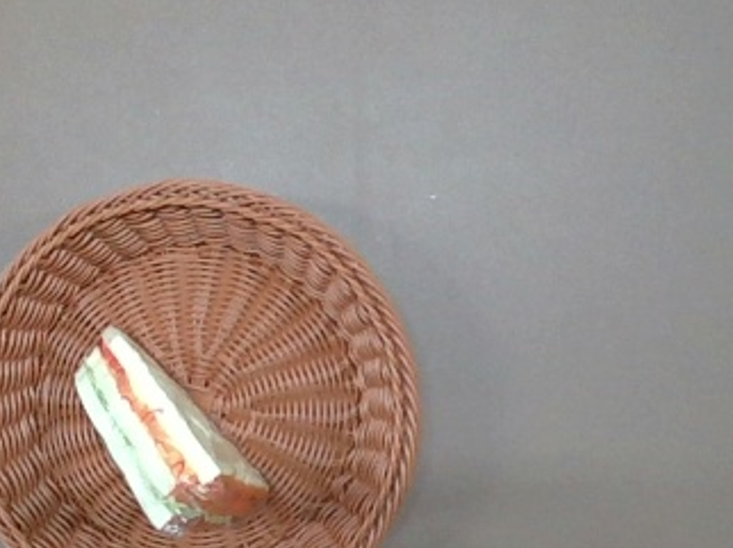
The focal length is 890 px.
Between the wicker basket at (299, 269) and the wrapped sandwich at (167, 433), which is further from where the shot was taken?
wicker basket
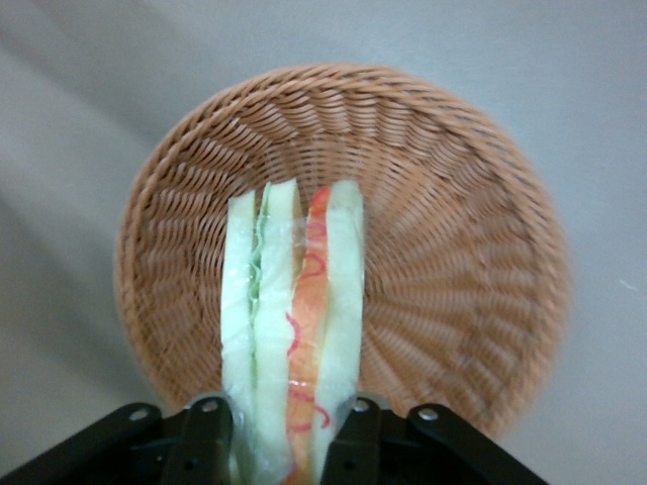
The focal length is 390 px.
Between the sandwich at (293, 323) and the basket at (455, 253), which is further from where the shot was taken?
basket
